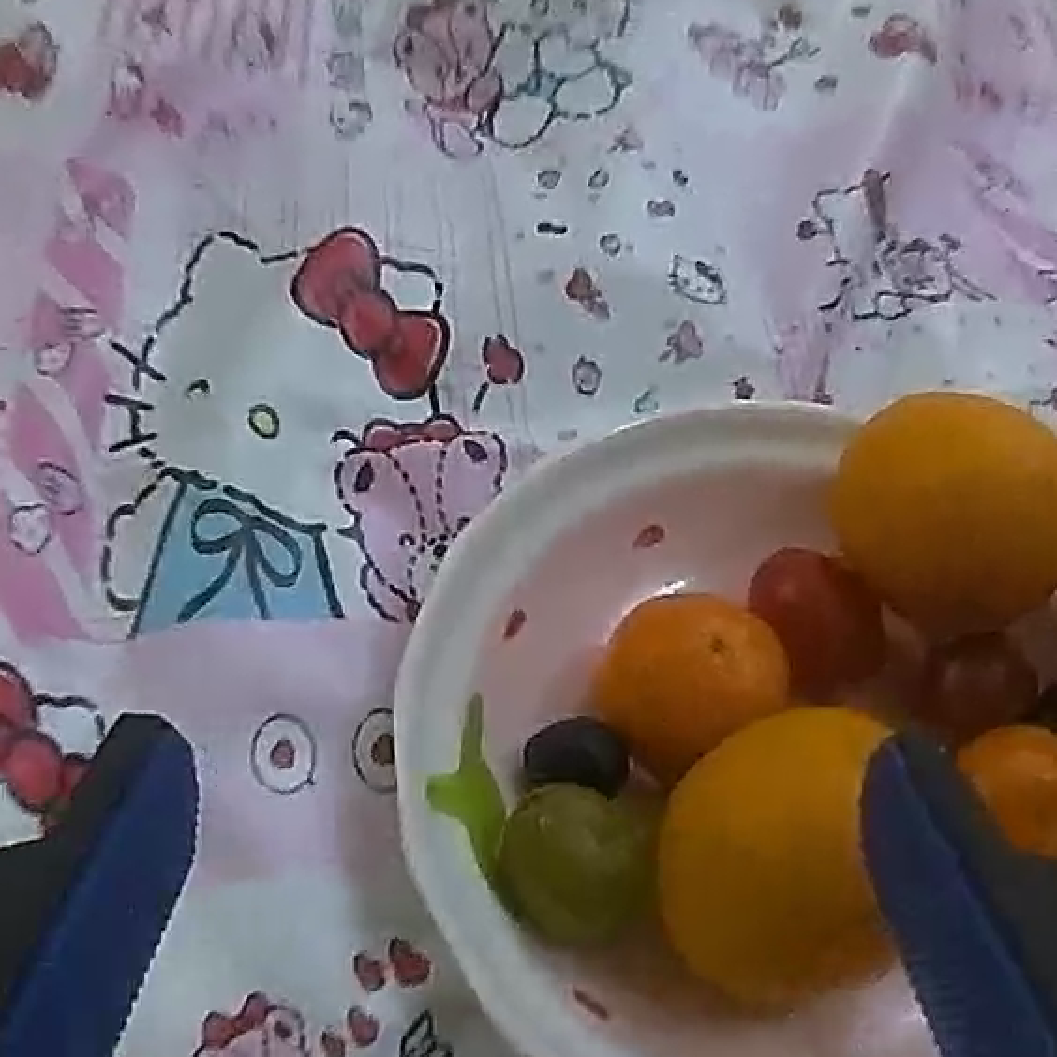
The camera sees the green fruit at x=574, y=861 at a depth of 220 mm.
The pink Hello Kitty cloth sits 398 mm from the camera.
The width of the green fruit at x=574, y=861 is 32 mm.
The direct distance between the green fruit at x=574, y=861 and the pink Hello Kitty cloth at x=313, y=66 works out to 296 mm.
